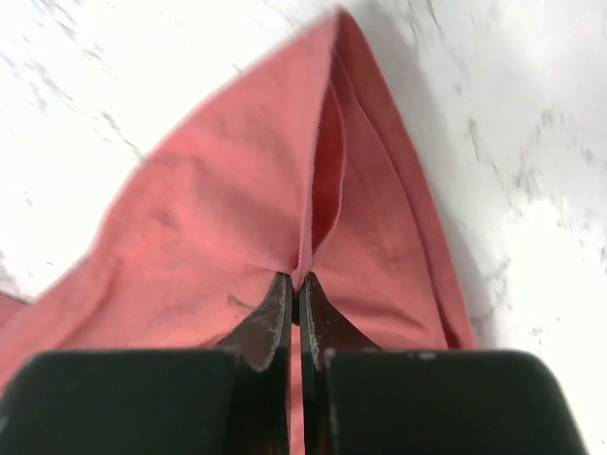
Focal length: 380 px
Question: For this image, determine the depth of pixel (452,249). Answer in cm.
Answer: 19.6 cm

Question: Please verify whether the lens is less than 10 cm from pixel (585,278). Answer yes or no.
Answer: no

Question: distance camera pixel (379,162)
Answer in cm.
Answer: 19.5 cm

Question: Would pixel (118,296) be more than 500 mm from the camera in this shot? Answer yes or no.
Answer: no

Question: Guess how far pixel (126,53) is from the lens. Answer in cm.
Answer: 28.2 cm

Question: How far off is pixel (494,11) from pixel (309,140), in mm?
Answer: 106 mm

